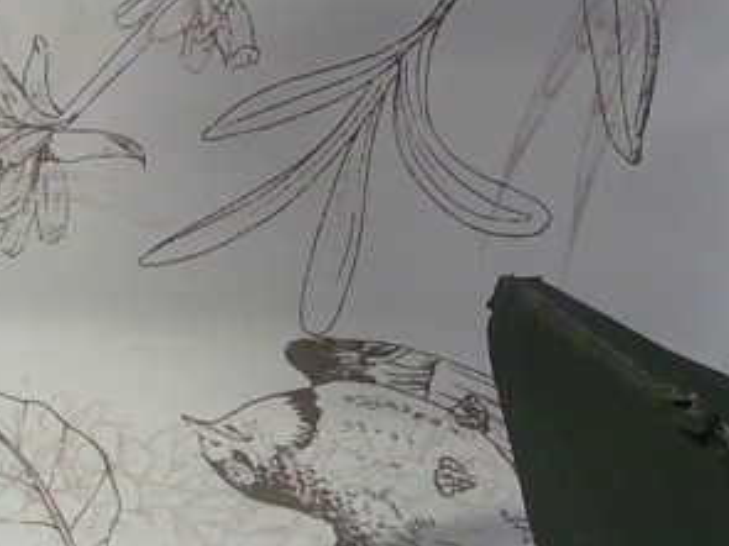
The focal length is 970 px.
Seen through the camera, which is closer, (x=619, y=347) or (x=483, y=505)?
(x=619, y=347)

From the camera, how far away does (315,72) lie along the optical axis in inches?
7.74

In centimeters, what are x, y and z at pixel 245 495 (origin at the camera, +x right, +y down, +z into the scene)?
(-2.4, 4.5, 20.0)

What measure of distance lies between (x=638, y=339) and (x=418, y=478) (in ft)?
0.280

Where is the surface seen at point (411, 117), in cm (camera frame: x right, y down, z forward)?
(0.9, -3.1, 19.5)

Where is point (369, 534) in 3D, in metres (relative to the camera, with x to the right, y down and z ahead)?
(0.000, 0.051, 0.198)

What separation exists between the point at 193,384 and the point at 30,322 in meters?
0.038

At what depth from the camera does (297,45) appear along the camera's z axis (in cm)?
19.7

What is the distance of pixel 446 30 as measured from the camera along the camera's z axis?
0.637 feet

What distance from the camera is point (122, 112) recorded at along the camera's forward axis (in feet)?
0.657

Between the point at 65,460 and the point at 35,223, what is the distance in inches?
2.00

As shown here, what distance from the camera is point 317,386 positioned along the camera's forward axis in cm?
19.8

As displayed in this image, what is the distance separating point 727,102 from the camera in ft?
0.625

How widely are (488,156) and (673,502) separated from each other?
0.105 metres

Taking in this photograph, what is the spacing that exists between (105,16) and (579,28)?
9.8cm

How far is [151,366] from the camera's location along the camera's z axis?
201 mm

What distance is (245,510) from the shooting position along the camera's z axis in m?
0.200

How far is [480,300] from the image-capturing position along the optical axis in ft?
0.640

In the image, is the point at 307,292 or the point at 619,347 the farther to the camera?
the point at 307,292

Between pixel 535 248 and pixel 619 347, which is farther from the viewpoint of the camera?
pixel 535 248

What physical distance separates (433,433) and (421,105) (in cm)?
6.5
